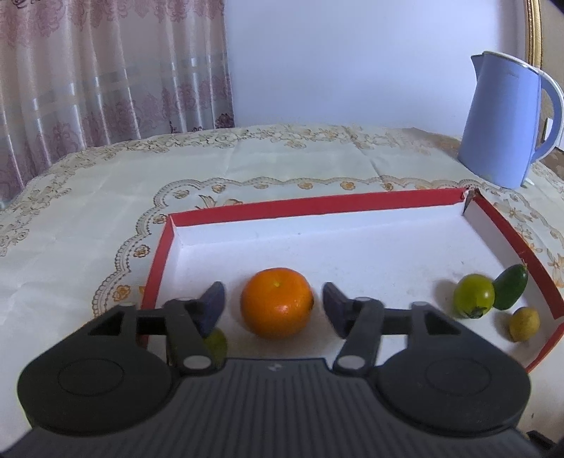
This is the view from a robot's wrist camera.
hey which is further back, the red tray or the orange red tray
Let's figure out how wide the orange is. Measure in cm. 4.3
How far is the sheer curtain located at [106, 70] from me, looking through this camera, in cm? 60.6
